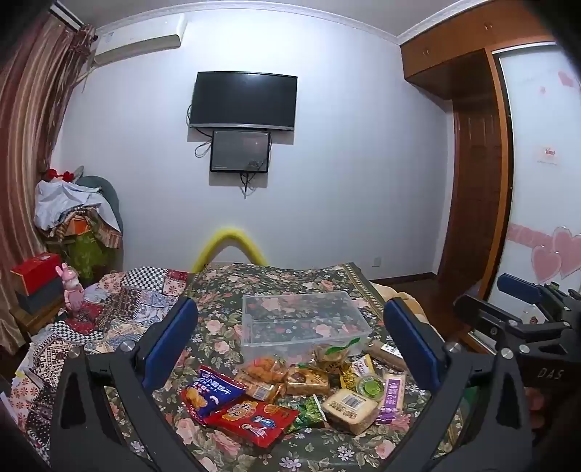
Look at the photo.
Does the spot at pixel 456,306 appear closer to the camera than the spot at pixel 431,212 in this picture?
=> yes
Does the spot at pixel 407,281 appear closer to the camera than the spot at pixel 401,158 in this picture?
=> no
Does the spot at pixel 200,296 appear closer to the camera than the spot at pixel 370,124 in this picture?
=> yes
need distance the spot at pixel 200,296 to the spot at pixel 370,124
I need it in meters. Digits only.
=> 1.73
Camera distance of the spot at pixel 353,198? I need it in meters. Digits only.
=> 1.72
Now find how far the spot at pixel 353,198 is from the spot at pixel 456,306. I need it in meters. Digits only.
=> 1.68
